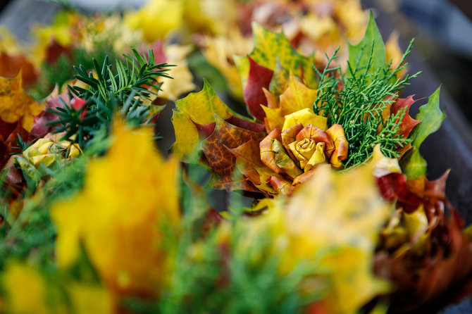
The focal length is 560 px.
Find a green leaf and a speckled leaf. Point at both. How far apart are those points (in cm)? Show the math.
Green leaf: at (420, 135), depth ≈ 38.4 cm
Speckled leaf: at (198, 115), depth ≈ 41.9 cm
Gap across the image ≈ 15.6 cm
Depth gap = 41.9 - 38.4 = 3.5 cm
Distance = √(gap across the image² + depth gap²) = √(15.6² + 3.5²) = 16.0 cm
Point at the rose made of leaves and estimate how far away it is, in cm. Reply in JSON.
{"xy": [301, 151], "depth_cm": 39.0}
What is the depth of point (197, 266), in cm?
29.2
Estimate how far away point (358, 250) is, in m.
0.288
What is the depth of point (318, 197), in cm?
29.8
